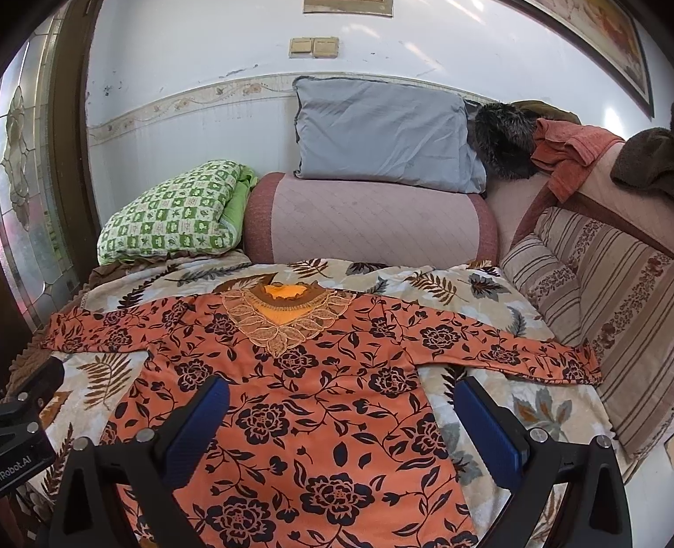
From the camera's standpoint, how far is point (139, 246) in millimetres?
628

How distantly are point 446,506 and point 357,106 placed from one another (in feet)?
3.21

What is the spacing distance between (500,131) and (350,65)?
0.58 metres

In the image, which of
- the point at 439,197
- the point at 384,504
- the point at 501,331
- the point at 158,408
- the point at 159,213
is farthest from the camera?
the point at 439,197

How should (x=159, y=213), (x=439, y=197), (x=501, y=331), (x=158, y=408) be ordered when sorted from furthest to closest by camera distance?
(x=439, y=197) → (x=159, y=213) → (x=501, y=331) → (x=158, y=408)

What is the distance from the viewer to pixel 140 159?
88.2cm

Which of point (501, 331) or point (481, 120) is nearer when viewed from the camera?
point (501, 331)

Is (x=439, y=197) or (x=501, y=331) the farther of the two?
(x=439, y=197)

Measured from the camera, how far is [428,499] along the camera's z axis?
218mm

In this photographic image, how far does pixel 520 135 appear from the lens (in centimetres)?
68.3

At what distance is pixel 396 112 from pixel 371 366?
0.77 meters

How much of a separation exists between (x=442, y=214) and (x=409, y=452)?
67.9cm

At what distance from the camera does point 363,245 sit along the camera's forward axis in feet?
2.49

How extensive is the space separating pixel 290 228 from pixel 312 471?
0.62 metres

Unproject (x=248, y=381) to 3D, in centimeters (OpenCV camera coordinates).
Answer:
(-13.9, 16.5, 37.9)

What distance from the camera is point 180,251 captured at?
0.65 meters

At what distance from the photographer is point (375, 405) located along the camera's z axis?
0.35 meters

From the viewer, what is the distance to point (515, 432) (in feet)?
0.21

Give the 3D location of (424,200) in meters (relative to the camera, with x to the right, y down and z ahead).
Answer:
(0.270, -0.231, 0.782)

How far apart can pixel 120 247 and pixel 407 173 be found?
0.92 meters

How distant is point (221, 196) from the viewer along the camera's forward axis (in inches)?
28.25

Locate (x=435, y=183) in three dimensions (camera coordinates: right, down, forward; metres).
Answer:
(0.318, -0.301, 0.807)

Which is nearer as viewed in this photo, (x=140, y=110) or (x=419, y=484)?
(x=419, y=484)
